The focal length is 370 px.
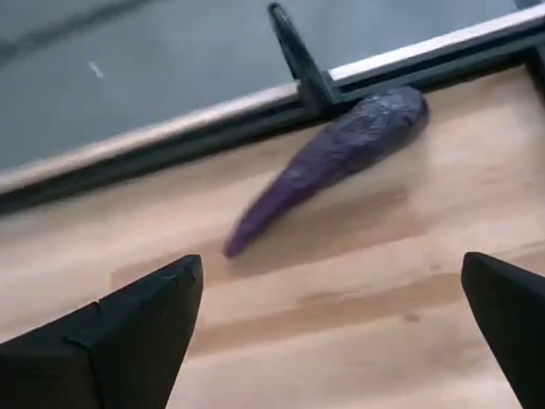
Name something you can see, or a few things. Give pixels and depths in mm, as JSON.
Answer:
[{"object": "black corner post", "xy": [295, 57], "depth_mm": 255}, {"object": "eggplant", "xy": [324, 168], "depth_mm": 236}]

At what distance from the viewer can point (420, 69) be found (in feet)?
0.82

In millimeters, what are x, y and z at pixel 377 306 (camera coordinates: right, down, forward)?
(66, 63, 225)

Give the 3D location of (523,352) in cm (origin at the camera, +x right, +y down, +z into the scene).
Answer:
(5.6, 3.3, 7.7)

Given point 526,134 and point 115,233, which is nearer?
point 526,134

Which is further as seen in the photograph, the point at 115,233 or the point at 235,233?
the point at 115,233

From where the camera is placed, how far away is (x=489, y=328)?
89 mm

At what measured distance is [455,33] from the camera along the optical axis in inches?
9.76

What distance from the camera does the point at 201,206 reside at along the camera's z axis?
283mm

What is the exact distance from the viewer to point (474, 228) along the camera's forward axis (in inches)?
8.63

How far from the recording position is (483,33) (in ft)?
0.77

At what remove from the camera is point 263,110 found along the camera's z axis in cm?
27.7

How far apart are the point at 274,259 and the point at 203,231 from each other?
2.33 inches

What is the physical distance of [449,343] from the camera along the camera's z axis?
0.21 metres

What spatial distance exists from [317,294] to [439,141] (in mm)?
132

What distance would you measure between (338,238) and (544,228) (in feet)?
0.41

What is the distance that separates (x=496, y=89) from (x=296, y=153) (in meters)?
0.14

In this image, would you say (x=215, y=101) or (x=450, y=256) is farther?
(x=215, y=101)
